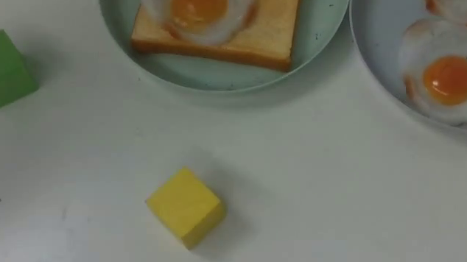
Which direction, left or right, must x grow across the image so that the yellow block @ [183, 202] gets a smaller x than the green block @ [3, 81]?
Left
Viewed upside down, would the yellow block @ [183, 202] look higher in the photo than the green block @ [3, 81]?
Yes
For an arm entering from the left edge of the camera's view, which of the yellow block @ [183, 202] or the green block @ [3, 81] is first in line?
The green block
